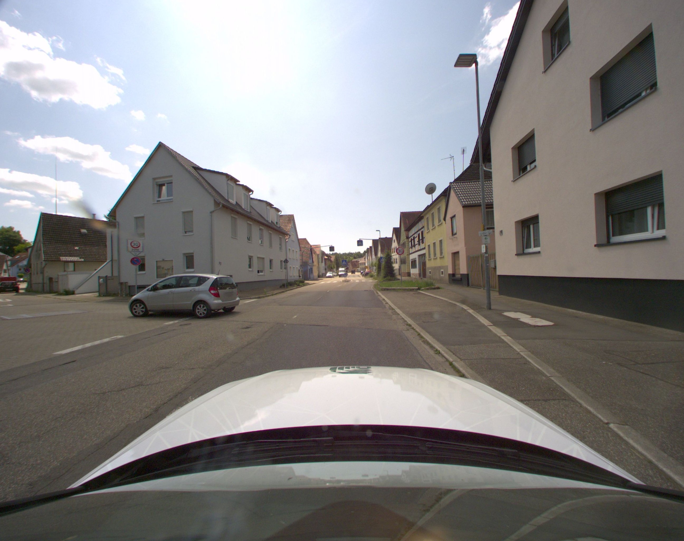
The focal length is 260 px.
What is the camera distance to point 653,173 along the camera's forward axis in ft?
16.6

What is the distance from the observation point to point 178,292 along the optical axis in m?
9.21

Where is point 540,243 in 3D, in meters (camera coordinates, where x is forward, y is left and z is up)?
(8.24, -6.24, 0.79)

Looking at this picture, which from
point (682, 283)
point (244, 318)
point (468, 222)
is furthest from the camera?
point (468, 222)

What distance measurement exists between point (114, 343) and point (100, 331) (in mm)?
1904

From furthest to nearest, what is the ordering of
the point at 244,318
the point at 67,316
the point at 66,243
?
the point at 66,243 > the point at 67,316 > the point at 244,318

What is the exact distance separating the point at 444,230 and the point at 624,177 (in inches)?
636

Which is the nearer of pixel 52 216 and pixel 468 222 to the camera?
pixel 468 222

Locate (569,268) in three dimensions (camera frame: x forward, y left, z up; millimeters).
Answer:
(7178, -6242, 19)

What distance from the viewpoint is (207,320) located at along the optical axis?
864 cm

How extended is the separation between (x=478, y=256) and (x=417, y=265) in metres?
18.5

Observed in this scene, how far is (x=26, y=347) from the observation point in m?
5.59

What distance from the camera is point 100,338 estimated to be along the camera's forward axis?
636 cm

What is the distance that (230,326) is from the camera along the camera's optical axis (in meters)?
7.42

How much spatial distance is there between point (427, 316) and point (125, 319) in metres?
10.3

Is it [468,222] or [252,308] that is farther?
[468,222]

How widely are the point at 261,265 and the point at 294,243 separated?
13.8 m

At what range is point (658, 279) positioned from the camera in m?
4.95

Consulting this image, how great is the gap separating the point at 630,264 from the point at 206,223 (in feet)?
67.9

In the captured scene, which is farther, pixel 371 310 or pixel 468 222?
pixel 468 222

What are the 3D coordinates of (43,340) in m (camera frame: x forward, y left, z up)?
(6.13, 7.26, -1.69)

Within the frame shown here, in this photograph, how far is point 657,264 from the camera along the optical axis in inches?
194

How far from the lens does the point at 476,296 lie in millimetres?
11031
